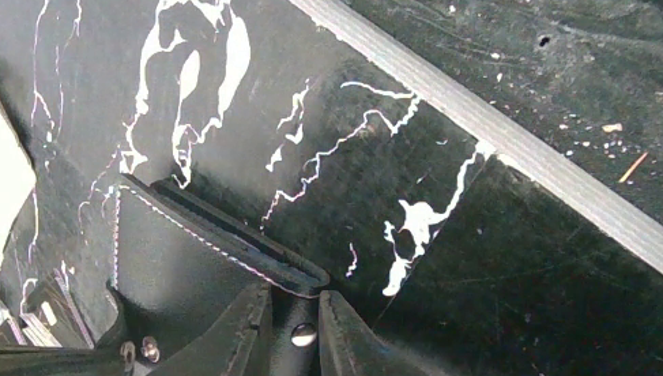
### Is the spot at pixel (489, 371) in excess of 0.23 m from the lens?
No.

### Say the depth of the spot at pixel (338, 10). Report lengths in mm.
The depth is 141 mm.

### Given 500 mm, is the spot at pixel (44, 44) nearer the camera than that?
Yes.

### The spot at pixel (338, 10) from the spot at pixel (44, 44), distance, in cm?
Roughly 12.8 cm in a straight line.

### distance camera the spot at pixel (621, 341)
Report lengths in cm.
Roughly 10.6 cm from the viewpoint.

